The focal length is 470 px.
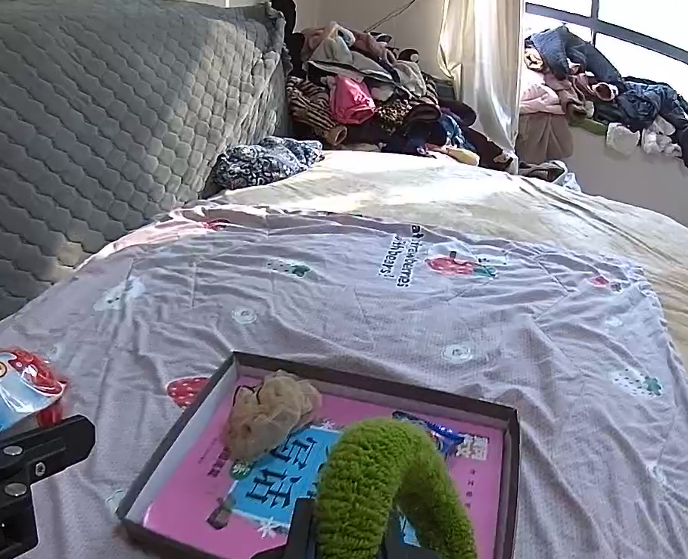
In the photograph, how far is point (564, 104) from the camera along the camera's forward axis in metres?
2.311

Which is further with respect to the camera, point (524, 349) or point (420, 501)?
point (524, 349)

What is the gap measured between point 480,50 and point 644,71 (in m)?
1.459

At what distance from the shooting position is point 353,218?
92.4 centimetres

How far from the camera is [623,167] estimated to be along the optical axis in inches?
92.47

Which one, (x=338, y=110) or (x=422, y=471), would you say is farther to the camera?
(x=338, y=110)

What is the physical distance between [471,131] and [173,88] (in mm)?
1443

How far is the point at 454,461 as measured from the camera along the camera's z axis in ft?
1.284

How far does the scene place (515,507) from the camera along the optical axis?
1.031 ft

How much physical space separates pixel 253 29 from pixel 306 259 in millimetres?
1207

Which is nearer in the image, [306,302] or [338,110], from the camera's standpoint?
[306,302]

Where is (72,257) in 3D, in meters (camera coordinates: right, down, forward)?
(-0.533, -0.071, 0.814)

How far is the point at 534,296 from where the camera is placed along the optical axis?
2.204 ft

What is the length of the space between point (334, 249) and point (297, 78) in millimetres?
1277

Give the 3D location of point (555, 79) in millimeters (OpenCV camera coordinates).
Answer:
(1198, -1242, 2359)

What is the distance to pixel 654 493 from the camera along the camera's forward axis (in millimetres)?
345

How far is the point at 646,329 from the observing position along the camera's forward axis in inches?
24.08

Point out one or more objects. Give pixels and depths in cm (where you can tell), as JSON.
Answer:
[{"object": "green fuzzy ring", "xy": [355, 532]}, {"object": "beige scrunchie", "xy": [272, 412], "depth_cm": 39.7}]
